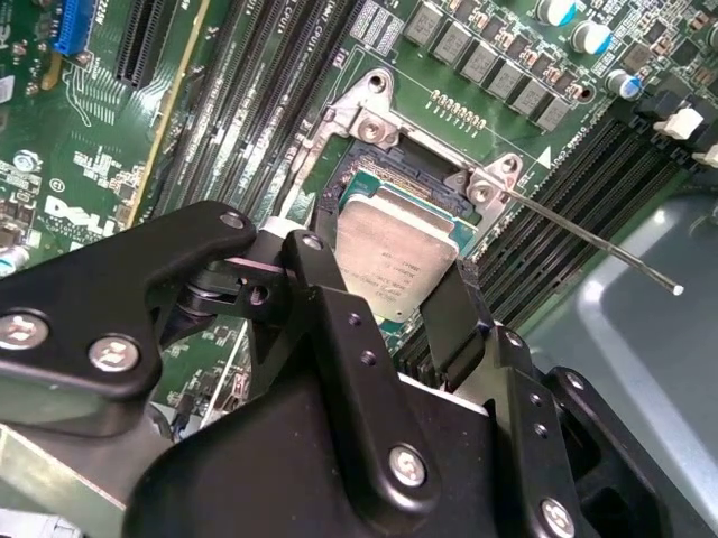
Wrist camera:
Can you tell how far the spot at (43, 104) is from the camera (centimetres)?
roughly 14.4 cm

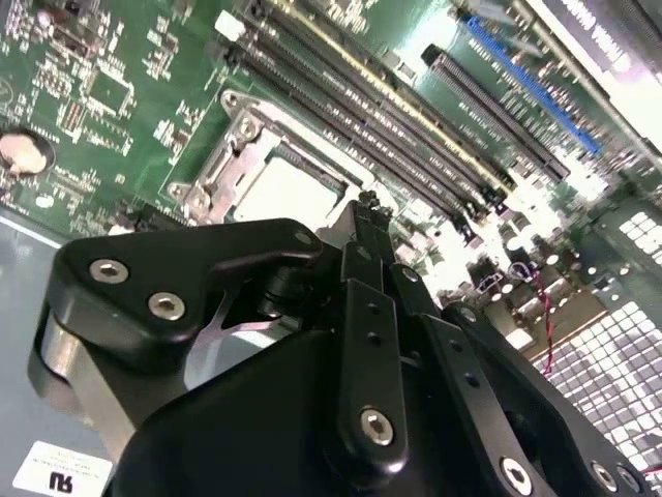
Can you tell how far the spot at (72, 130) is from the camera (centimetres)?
roughly 18.9 cm

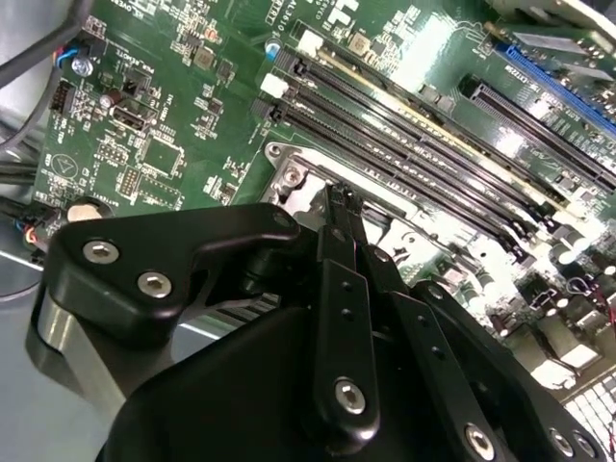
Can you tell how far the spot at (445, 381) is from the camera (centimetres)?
roughly 7.6 cm

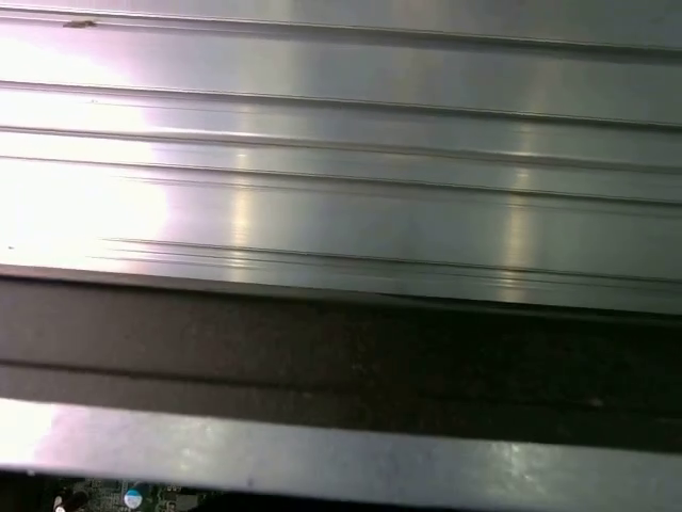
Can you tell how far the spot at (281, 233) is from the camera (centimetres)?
roughly 25.0 cm

